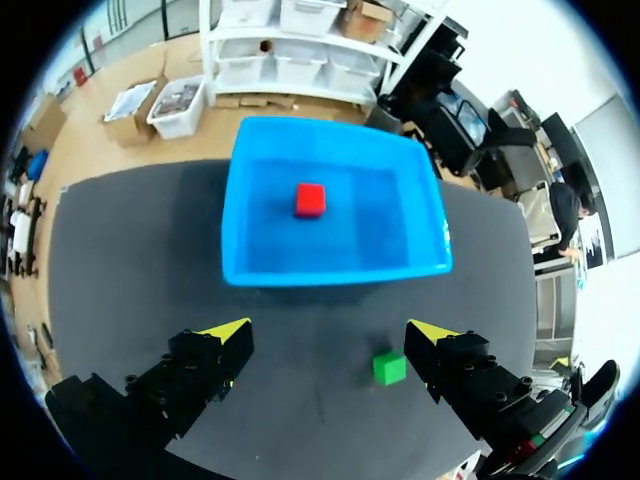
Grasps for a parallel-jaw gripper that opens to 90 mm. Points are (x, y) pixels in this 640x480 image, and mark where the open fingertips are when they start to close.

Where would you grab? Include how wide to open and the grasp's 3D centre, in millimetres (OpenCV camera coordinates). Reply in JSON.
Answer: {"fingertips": [[343, 296], [344, 263]], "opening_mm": 32, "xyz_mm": [14, 33, 198]}

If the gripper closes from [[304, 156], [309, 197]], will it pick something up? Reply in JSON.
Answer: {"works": false, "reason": "finger_hits_object"}

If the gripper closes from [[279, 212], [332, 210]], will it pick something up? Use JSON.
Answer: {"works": true}

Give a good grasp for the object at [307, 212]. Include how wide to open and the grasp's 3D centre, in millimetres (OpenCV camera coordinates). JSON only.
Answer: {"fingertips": [[283, 205], [328, 207]], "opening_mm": 52, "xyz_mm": [-26, -44, 241]}

